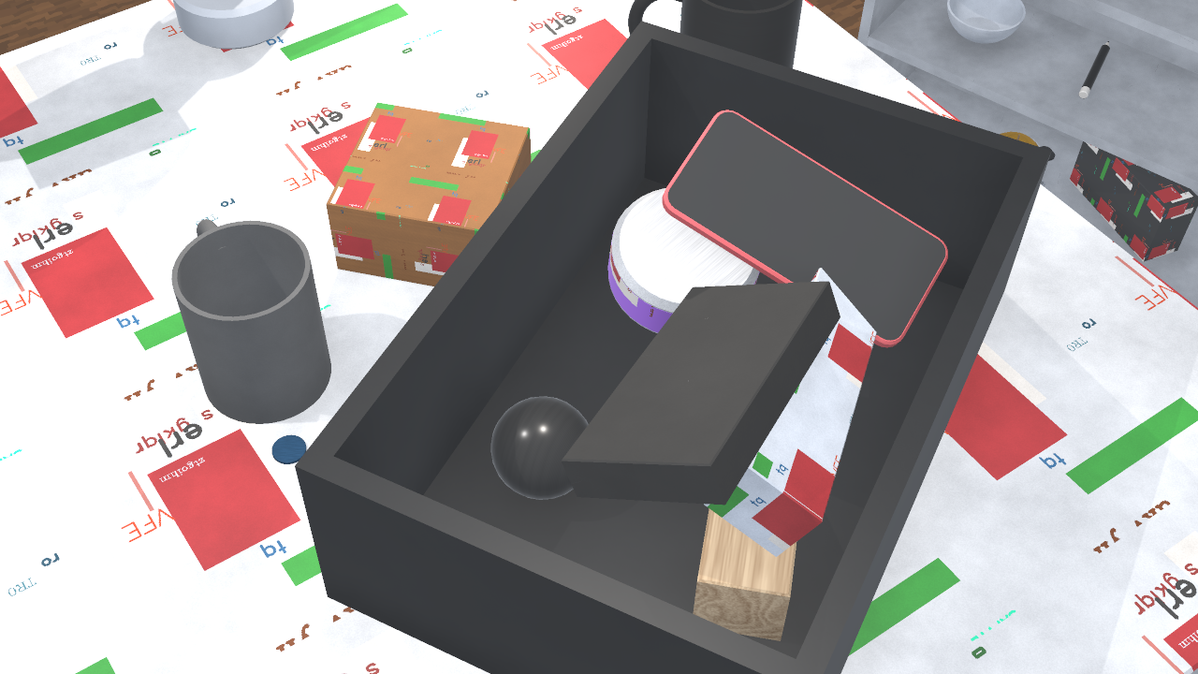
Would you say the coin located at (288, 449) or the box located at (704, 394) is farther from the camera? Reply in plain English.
Out of the coin located at (288, 449) and the box located at (704, 394), the one further from the camera is the coin.
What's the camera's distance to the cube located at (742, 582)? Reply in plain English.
Seen from the camera, the cube located at (742, 582) lies at a depth of 72.4 centimetres.
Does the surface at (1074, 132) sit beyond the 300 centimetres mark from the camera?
No
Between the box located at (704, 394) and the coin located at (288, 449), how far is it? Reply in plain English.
The distance from the coin located at (288, 449) to the box located at (704, 394) is 27.1 centimetres.
